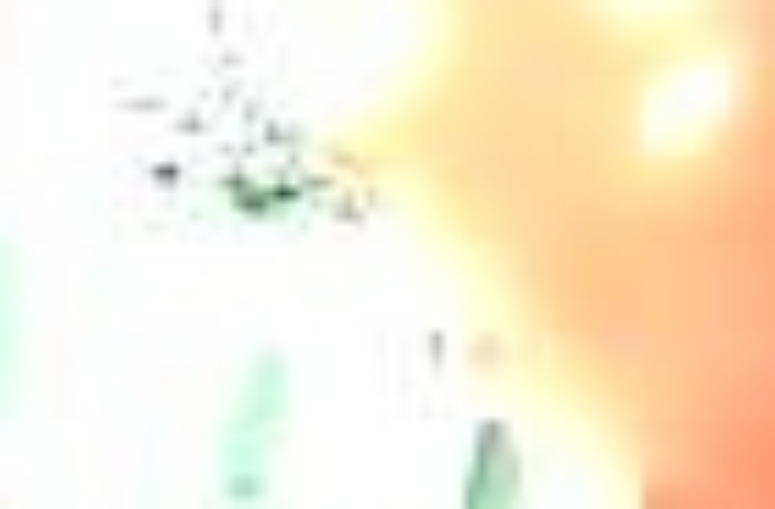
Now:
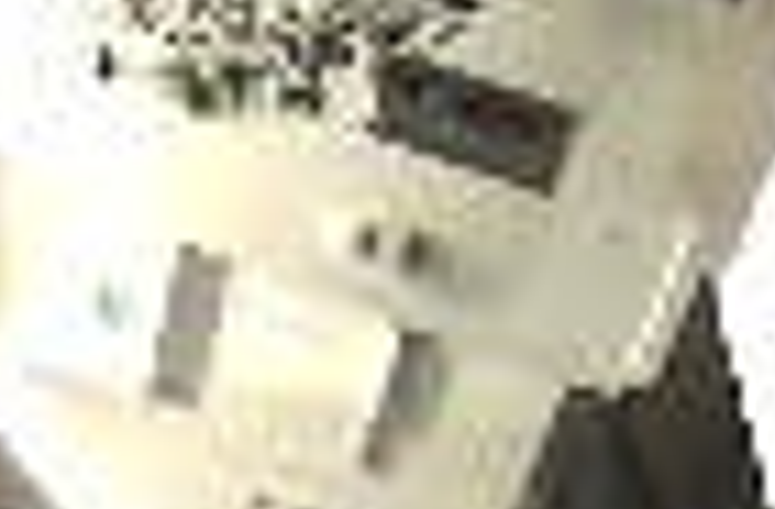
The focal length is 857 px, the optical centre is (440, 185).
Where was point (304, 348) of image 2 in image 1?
[382, 447]
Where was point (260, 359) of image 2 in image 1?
[337, 459]
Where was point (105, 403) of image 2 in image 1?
[184, 505]
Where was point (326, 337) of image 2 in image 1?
[403, 436]
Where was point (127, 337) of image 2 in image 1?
[204, 439]
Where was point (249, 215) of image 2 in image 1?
[318, 315]
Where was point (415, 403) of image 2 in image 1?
[494, 501]
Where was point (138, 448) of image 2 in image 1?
out of view
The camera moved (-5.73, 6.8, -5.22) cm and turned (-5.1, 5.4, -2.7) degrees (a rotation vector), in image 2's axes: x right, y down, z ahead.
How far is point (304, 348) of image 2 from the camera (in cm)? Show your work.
In image 1: (382, 447)
Lens distortion: too large to triangulate
Estimated depth ≈ 357.2 cm
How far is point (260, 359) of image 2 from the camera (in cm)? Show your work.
In image 1: (337, 459)
Lens distortion: too large to triangulate
Estimated depth ≈ 362.5 cm
